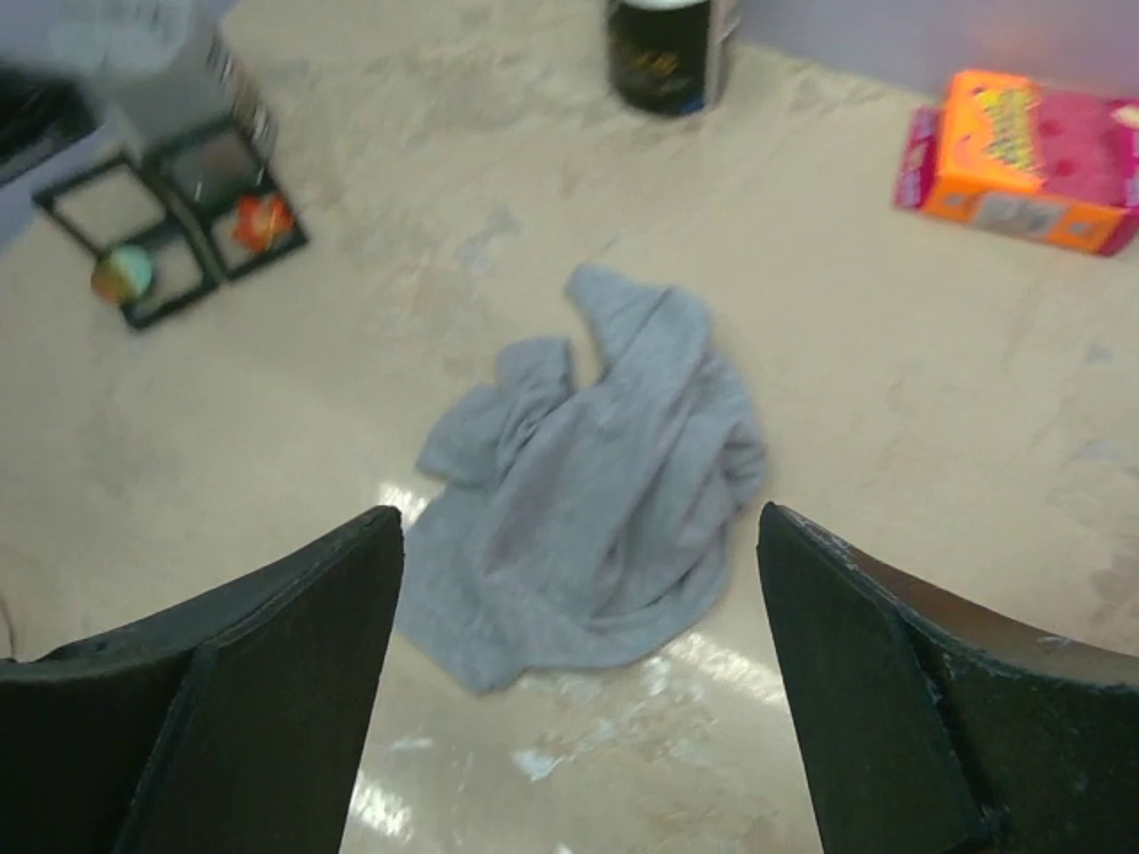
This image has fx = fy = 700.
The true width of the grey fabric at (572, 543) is 24.7 centimetres.
